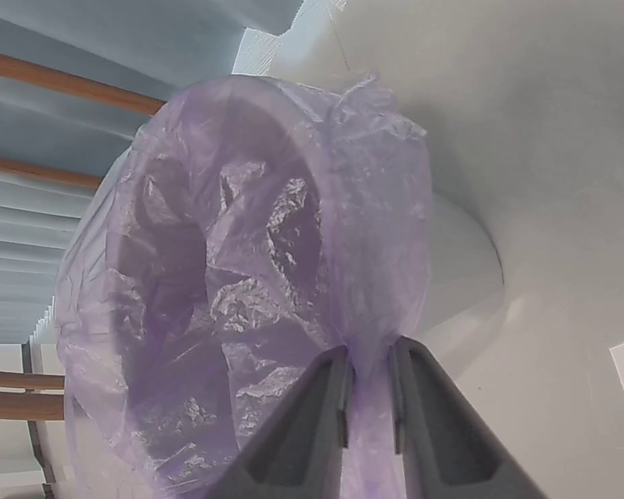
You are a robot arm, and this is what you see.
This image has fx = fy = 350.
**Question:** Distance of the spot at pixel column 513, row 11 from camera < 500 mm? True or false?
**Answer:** True

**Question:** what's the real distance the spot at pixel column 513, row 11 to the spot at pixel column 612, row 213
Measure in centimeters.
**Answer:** About 23.0 cm apart.

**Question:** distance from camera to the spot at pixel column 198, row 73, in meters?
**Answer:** 0.522 m, roughly.

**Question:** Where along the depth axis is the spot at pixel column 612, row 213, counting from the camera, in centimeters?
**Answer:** About 21.7 cm from the camera.

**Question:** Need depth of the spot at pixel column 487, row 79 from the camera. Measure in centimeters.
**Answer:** 29.0 cm.

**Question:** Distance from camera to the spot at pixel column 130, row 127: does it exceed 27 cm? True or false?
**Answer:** True

